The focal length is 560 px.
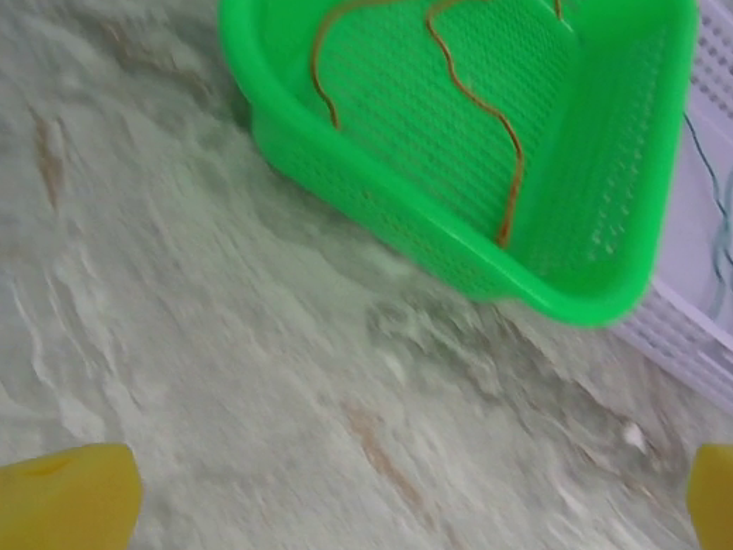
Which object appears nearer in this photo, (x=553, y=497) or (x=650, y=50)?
(x=553, y=497)

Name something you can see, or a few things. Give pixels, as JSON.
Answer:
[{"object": "red-orange cable", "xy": [515, 188]}]

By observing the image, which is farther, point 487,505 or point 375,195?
point 487,505

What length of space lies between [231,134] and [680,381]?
1.262ft

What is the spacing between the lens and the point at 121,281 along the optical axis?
27.8 cm

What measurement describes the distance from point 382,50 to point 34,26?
20.7 cm

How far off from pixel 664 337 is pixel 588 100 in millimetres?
200

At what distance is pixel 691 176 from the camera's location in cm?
51.3

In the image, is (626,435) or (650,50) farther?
(650,50)

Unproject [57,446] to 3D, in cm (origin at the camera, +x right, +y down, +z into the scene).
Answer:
(-13.4, 7.4, 24.8)

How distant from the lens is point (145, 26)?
32.3 cm

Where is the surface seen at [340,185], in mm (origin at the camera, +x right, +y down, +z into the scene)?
(-13, -47, 290)

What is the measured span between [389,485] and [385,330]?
0.284 ft

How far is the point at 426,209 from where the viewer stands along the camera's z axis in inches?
9.63

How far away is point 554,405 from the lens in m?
0.369

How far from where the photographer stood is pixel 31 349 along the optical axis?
25.5 cm

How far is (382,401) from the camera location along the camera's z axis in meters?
0.317

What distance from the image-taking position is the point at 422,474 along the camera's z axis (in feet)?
1.031
